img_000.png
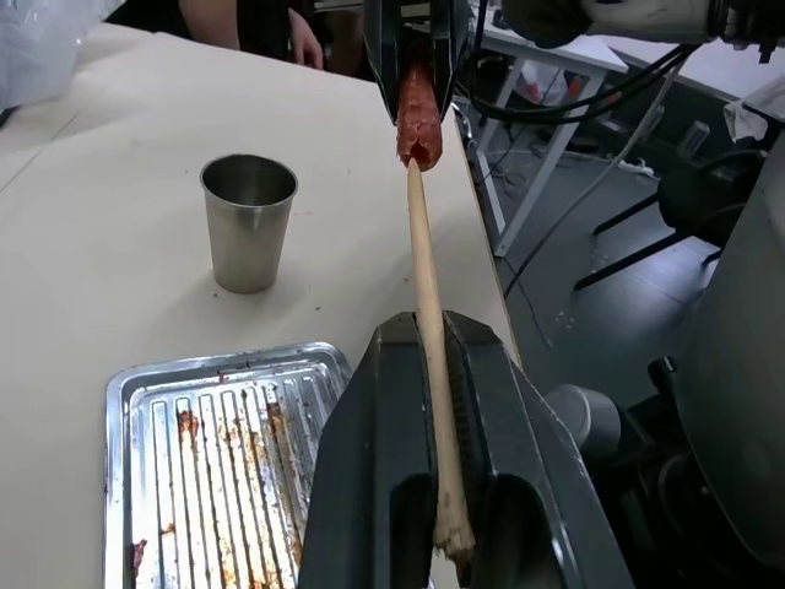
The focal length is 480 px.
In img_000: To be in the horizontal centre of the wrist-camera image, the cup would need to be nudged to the right.
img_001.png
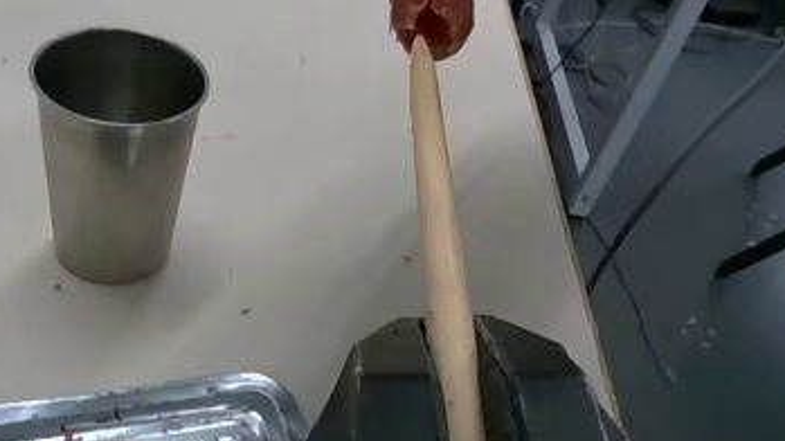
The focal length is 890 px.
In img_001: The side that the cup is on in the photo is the left.
